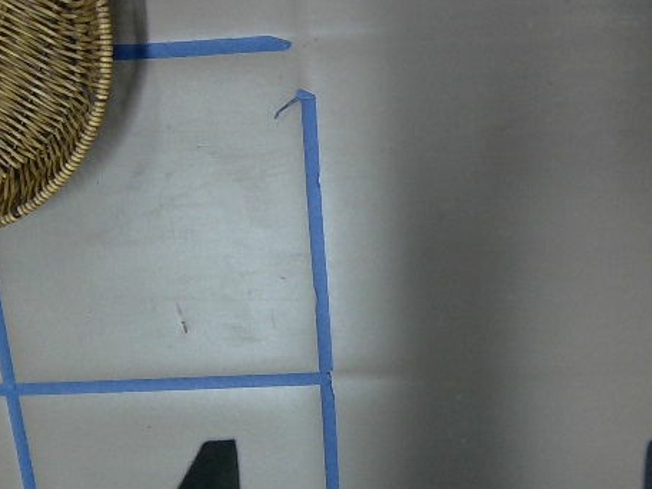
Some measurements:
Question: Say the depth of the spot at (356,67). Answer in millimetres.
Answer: About 430 millimetres

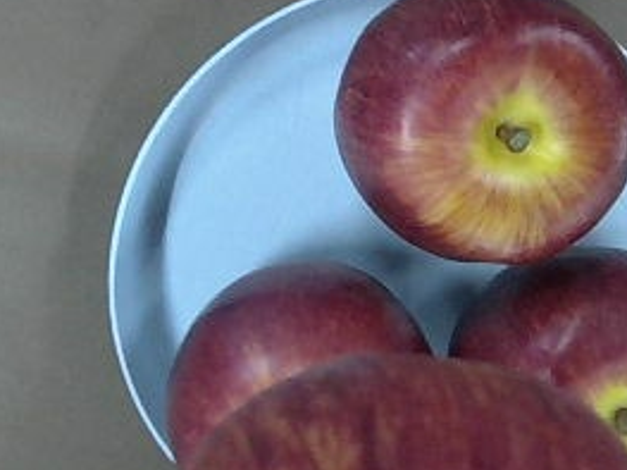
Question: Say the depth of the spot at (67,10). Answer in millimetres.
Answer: About 327 millimetres

